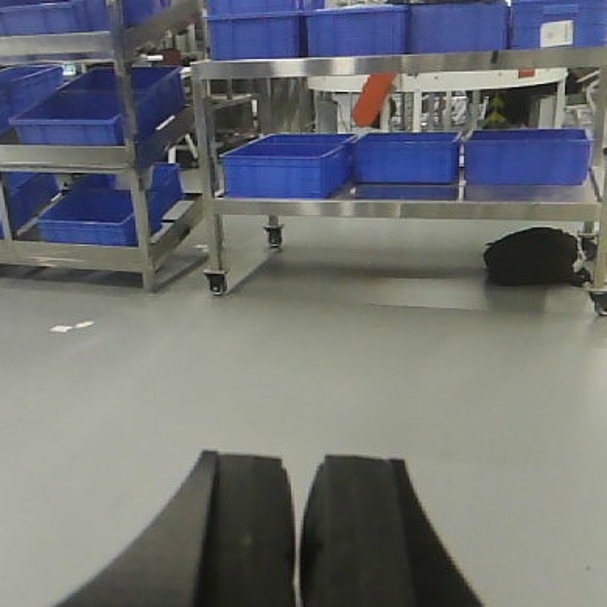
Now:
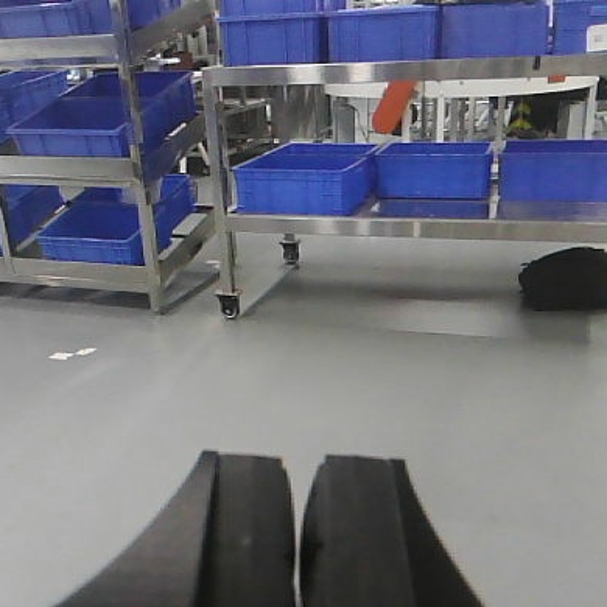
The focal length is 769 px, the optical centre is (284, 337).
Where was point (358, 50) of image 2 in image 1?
[335, 46]
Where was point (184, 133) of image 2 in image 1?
[173, 124]
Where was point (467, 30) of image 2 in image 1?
[433, 27]
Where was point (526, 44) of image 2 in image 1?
[486, 40]
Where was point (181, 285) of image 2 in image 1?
[171, 267]
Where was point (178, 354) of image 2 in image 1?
[170, 328]
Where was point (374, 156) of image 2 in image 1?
[351, 144]
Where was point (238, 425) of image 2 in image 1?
[226, 388]
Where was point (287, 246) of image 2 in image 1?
[270, 231]
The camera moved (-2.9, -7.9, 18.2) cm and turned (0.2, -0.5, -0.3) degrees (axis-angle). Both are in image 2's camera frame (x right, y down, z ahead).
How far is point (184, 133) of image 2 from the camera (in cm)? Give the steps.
In image 1: (173, 124)
Lens distortion: small
Without the rotation = (173, 124) rotated by (-0.2, 0.5, 0.3) degrees = (181, 127)
Parallax in y = 127 − 133 = -6 px, too small to triangulate
Estimated depth ≈ 303.2 cm
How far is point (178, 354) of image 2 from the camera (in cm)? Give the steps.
In image 1: (170, 328)
Lens distortion: small
Without the rotation = (170, 328) rotated by (-0.2, 0.5, 0.3) degrees = (177, 330)
Parallax in y = 330 − 354 = -24 px
Pixels from centre = 330 − 337 = -7 px
Depth = (focal length × move down − pixels from centre × move ahead) ÷ parallax = (769 × (-7.9) − (-7) × 18.2) ÷ (-24) = (-6075.1 − (-127.4)) ÷ (-24) = -5947.7 ÷ (-24) = 247.8 cm
